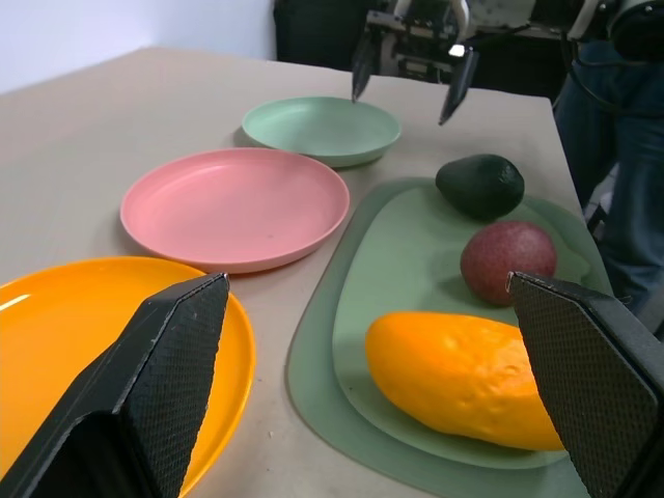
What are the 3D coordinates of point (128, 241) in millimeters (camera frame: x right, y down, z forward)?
(-165, -8, 329)

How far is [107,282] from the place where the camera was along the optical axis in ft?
0.91

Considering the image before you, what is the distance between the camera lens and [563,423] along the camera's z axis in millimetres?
78

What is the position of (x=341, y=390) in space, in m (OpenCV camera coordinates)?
(0.005, 0.076, 0.224)

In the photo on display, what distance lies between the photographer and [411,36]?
34.3cm

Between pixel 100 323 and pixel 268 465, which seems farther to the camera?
pixel 100 323

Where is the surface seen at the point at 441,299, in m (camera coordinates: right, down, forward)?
(0.075, 0.033, 0.285)

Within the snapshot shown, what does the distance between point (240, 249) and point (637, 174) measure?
0.92 metres

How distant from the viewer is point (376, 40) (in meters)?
0.36

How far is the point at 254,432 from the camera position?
0.684 feet

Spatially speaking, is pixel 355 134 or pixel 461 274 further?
pixel 355 134

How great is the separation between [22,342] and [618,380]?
29.8cm

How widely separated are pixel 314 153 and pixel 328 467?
13.71 inches

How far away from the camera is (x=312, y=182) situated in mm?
396

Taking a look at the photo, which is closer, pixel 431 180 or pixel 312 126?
pixel 431 180

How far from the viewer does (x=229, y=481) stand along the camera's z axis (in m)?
0.19

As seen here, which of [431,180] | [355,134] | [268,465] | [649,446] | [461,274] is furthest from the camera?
[355,134]

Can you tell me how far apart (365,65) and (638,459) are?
1.273 ft

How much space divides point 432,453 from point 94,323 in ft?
0.71

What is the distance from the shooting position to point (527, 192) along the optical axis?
419 mm

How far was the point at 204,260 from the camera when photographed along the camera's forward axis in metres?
0.28

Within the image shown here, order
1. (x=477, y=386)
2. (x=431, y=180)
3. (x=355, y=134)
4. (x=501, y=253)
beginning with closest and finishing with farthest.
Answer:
(x=477, y=386) < (x=501, y=253) < (x=431, y=180) < (x=355, y=134)

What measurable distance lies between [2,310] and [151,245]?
9.9cm
